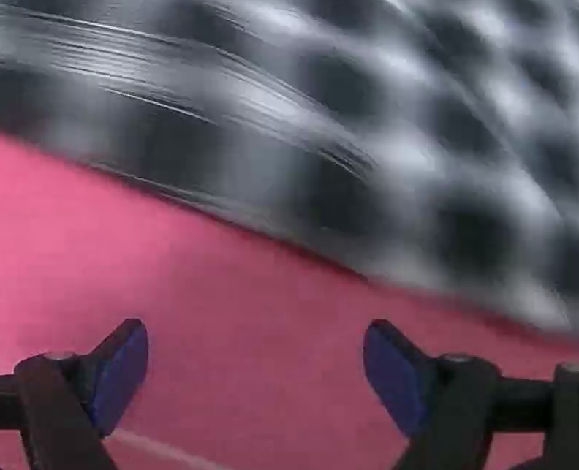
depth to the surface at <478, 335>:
7.7in
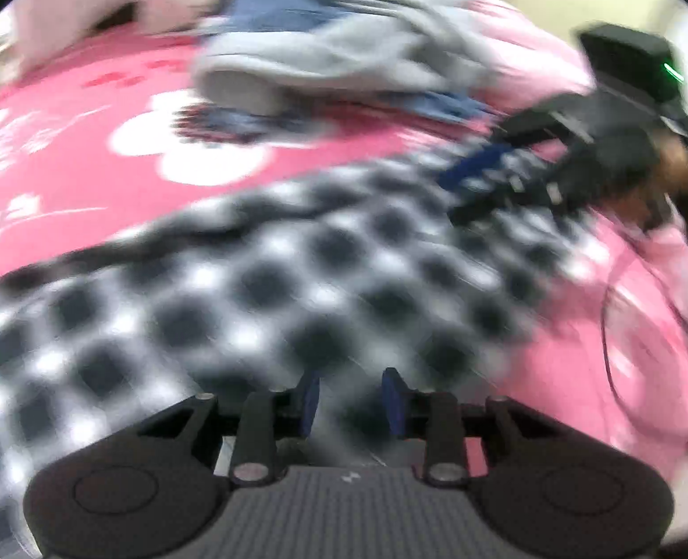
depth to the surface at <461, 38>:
14.1in
